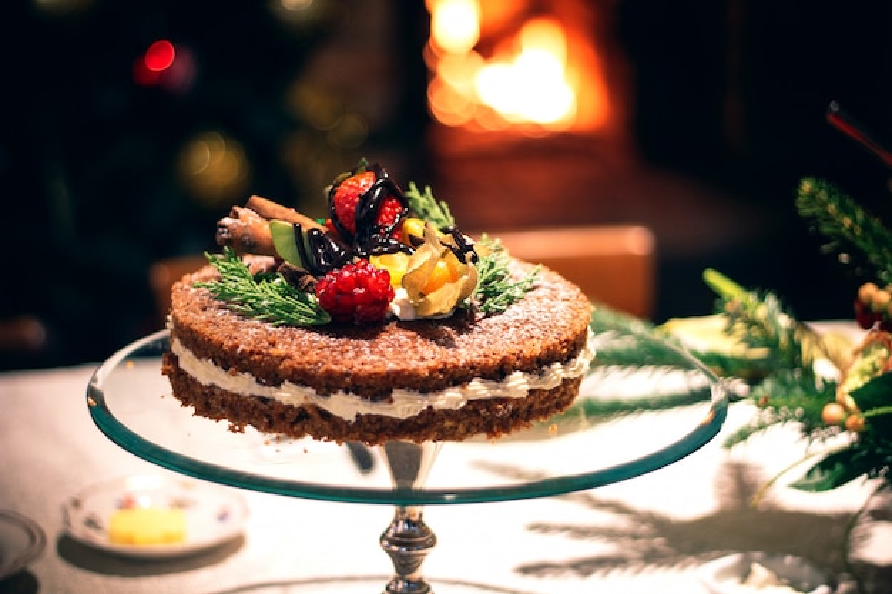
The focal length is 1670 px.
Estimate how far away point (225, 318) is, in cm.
85.2
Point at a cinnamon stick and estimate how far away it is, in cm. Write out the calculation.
Pixel: (281, 212)
Edge pixels: (248, 201), (327, 230)
Size in pixels = √((327 - 248)² + (230 - 201)²) = 84 px
Physical size ≈ 4.7 cm
Distance = focal length · physical size / size in pixels = 1670 · 4.7 / 84 = 93.4 cm
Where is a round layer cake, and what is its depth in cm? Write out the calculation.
Pixel: (381, 368)
Edge pixels: (167, 372), (590, 359)
Size in pixels = √((590 - 167)² + (372 - 359)²) = 423 px
Physical size ≈ 20.8 cm
Distance = focal length · physical size / size in pixels = 1670 · 20.8 / 423 = 82.1 cm
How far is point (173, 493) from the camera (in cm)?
99.1
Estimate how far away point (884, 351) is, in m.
0.939
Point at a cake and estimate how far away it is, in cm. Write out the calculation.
Pixel: (372, 325)
Edge pixels: (171, 308), (586, 338)
Size in pixels = √((586 - 171)² + (338 - 308)²) = 416 px
Physical size ≈ 20.9 cm
Distance = focal length · physical size / size in pixels = 1670 · 20.9 / 416 = 83.9 cm
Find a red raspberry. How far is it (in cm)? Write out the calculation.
Pixel: (355, 292)
Edge pixels: (317, 294), (392, 292)
Size in pixels = √((392 - 317)² + (294 - 292)²) = 75 px
Physical size ≈ 3.7 cm
Distance = focal length · physical size / size in pixels = 1670 · 3.7 / 75 = 82.4 cm
